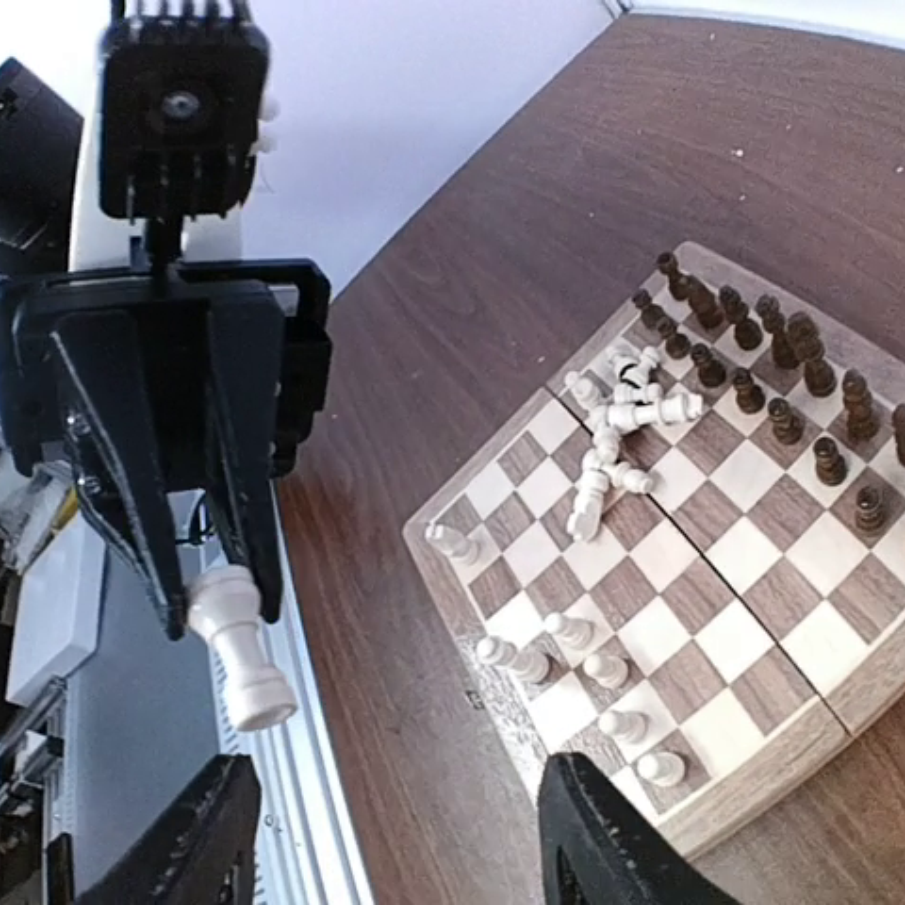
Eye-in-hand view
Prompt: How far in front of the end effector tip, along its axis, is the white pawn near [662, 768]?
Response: 3.9 inches ahead.

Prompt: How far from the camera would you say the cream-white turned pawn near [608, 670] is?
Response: It's roughly 10.8 inches from the lens.

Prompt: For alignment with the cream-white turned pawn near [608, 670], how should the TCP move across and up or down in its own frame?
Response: Go 4.0 inches right and 4.7 inches down.

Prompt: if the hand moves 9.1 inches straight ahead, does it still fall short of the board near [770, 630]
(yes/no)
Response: No

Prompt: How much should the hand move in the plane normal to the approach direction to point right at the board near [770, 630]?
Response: Shift 6.6 inches right and 3.4 inches down.

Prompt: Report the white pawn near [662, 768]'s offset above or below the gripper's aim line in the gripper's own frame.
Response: It's 5.4 inches down.

